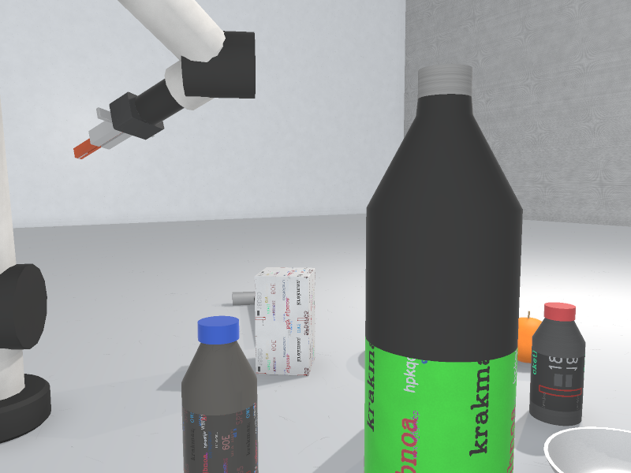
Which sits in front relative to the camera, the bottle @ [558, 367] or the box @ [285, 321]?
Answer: the bottle
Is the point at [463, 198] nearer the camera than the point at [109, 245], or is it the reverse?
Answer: the point at [463, 198]
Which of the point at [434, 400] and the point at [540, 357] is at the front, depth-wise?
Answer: the point at [434, 400]
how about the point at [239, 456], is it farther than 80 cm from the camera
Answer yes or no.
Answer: no
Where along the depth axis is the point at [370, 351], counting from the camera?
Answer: 30.2 cm
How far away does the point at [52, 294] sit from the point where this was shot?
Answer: 117.8 cm
